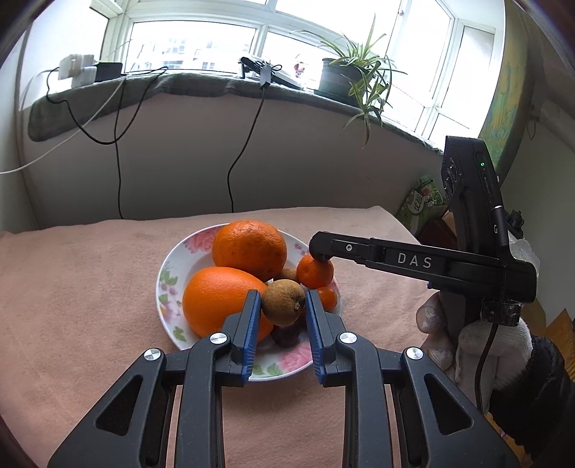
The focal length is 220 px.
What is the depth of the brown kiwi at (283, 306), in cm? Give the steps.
True size ≈ 2.6 cm
Endpoints: (283, 279), (283, 326)
Size in the image = 326 − 279 = 47 px
Depth = focal length × true size ÷ size in the image = 220 × 2.6 ÷ 47 = 12.2 cm
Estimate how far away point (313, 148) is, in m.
0.47
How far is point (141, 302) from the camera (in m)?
0.18
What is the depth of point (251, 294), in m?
0.12
